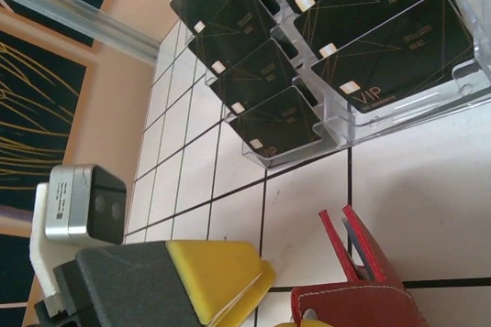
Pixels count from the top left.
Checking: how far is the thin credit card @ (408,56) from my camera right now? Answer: 19.6cm.
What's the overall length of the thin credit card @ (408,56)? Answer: 8.2cm.
